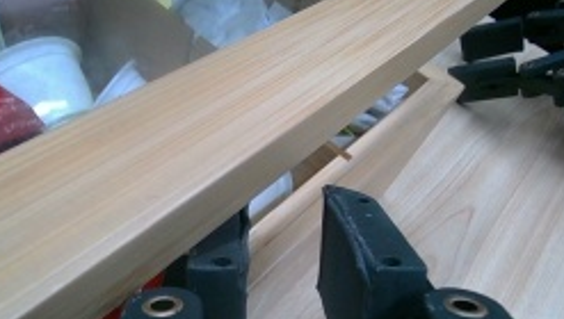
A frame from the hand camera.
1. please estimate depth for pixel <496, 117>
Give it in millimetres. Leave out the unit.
350
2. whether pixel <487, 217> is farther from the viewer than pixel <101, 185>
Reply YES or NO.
YES.
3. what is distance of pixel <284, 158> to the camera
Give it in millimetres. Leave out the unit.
98
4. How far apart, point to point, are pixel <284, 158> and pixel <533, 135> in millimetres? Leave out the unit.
302
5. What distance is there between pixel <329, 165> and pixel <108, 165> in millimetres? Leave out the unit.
83
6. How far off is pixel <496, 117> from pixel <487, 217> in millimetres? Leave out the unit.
98
